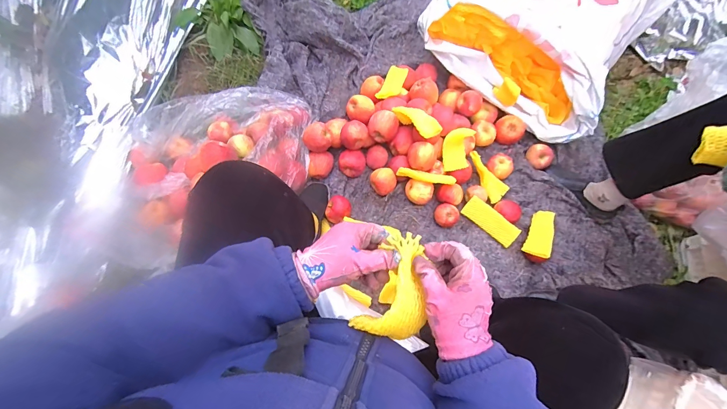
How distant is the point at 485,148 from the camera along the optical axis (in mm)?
1008

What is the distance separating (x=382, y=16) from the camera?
1.15m

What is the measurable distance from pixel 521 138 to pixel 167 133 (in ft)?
3.40

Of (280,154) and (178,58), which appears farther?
(178,58)

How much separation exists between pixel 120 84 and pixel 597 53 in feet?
4.60

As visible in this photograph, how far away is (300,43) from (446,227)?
0.73 meters

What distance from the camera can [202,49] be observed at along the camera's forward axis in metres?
1.08

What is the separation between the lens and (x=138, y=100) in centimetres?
103.4

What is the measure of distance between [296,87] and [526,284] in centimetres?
89.5

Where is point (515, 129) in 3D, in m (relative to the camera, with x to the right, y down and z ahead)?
(0.455, -0.224, 0.974)

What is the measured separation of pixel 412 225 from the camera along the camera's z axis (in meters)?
0.92

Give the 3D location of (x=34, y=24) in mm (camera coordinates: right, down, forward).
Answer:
(-1135, -620, 1122)

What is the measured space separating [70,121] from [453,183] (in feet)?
3.65

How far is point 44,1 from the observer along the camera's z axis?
3.851ft

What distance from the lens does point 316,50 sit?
3.436 ft

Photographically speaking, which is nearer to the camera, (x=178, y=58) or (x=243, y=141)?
(x=243, y=141)

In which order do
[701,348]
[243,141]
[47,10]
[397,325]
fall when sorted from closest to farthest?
[397,325]
[701,348]
[243,141]
[47,10]

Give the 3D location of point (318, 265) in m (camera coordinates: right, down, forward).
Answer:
(-0.047, 0.064, 0.343)

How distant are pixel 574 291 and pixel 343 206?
0.57 meters

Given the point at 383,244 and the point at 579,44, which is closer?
the point at 383,244

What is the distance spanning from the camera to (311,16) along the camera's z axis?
1.00m

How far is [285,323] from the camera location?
32.8 cm

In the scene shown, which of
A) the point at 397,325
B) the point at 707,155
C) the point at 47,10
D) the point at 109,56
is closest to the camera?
the point at 397,325
